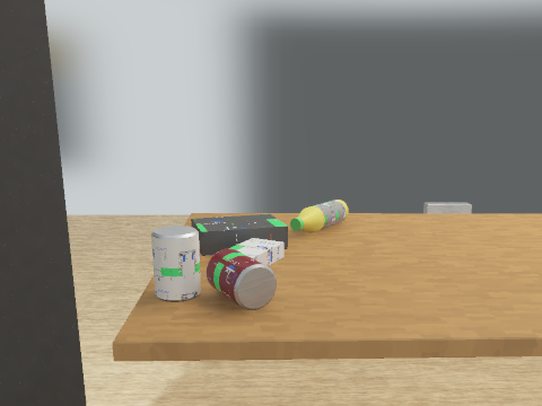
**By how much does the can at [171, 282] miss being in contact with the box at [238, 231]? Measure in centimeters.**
19.1

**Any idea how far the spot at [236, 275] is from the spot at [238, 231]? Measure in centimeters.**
32.9

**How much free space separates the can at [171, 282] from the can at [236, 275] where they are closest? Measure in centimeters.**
1.0

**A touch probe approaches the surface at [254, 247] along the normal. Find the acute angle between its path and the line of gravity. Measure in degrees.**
0

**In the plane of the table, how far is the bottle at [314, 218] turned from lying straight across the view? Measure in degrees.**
53

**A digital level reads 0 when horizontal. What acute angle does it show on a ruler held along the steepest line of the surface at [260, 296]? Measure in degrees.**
90

